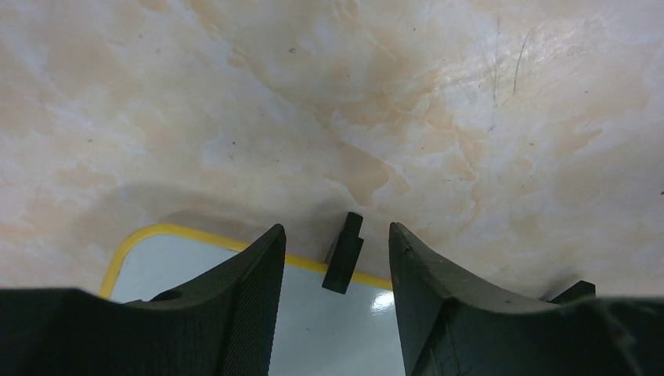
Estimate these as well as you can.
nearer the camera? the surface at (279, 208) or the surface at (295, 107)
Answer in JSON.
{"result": "surface at (295, 107)"}
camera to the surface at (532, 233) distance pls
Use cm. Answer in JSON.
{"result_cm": 18.9}
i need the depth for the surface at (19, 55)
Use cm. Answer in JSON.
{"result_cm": 15.4}
